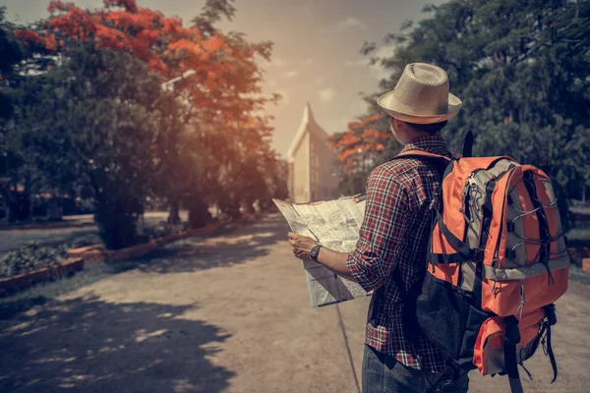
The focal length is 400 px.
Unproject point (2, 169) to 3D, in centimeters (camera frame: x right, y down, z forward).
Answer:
(-505, -47, 689)

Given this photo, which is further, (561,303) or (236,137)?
(236,137)

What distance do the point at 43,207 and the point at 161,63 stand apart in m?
18.1

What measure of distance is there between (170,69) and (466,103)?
30.7ft

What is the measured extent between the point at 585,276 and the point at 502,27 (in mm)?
6228

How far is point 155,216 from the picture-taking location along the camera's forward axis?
2659 cm

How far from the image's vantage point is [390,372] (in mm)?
1594

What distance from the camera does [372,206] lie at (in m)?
1.51

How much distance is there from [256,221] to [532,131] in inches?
620

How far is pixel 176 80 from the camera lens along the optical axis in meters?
12.0

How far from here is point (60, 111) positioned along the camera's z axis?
907cm

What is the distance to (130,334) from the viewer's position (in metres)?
5.00

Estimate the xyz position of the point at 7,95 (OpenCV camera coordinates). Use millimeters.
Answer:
(-4940, -1731, 6848)

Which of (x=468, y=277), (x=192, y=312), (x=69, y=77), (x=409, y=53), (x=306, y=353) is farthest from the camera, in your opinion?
(x=409, y=53)

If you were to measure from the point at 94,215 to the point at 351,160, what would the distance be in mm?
14714

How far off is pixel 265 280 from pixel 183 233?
24.3ft

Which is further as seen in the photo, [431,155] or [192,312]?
[192,312]

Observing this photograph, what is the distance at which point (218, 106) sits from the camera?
1510 cm

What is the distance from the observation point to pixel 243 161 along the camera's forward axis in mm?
21562

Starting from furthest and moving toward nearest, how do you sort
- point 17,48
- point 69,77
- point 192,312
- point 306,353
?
point 69,77 → point 17,48 → point 192,312 → point 306,353

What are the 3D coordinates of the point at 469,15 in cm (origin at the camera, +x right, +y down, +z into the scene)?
(517, -538, 1181)

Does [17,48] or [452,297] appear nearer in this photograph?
[452,297]

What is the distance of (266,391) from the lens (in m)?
3.59
